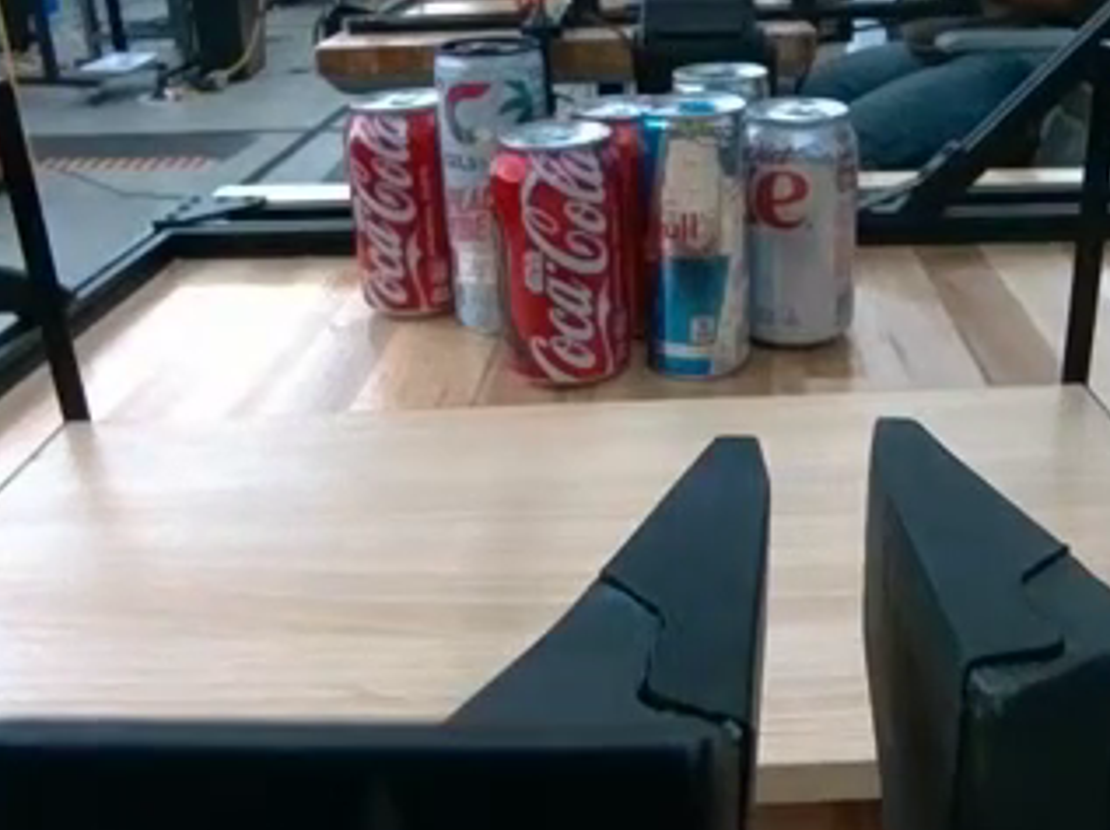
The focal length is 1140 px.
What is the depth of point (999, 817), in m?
0.069
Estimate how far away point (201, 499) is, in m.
0.394
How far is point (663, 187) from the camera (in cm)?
54.8
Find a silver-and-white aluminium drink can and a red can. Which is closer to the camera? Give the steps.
Silver-and-white aluminium drink can: pixel (803, 155), depth ~ 56.5 cm
Red can: pixel (397, 190), depth ~ 63.1 cm
Depths: 56.5 < 63.1
Closer to the camera: silver-and-white aluminium drink can
